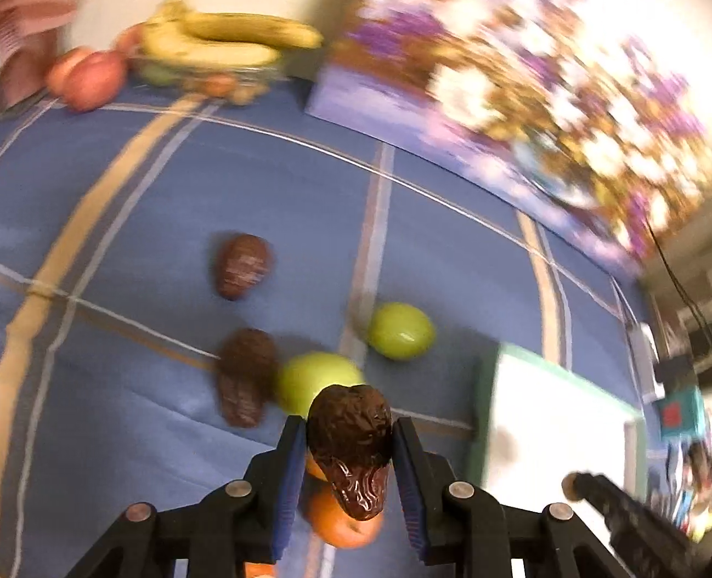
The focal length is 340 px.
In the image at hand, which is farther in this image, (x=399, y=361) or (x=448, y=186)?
(x=448, y=186)

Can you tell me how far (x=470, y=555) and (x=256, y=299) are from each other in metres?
0.199

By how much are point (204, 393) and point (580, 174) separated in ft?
1.570

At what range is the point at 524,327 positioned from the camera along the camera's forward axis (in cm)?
29.9

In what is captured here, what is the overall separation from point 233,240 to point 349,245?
95 mm

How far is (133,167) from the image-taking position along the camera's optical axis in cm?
23.3

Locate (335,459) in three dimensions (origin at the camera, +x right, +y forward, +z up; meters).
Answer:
(-0.006, 0.099, -0.055)

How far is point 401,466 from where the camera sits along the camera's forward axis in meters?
0.089

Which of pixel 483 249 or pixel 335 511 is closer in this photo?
pixel 335 511

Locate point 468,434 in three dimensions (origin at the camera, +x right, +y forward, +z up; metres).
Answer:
(0.086, 0.226, -0.107)

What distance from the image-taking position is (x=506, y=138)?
0.346 meters

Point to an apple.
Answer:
[90,79]

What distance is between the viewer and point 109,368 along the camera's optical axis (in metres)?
0.160

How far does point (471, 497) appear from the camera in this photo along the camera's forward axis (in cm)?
6.4

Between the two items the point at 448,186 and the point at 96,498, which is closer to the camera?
the point at 96,498

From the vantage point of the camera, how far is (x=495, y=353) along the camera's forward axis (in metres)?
0.239

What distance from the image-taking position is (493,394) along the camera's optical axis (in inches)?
8.50

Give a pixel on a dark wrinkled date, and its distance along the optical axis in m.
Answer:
[352,447], 0.098 m

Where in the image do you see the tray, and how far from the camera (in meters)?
(485, 390), 0.229 meters

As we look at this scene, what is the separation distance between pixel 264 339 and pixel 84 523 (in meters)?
0.162
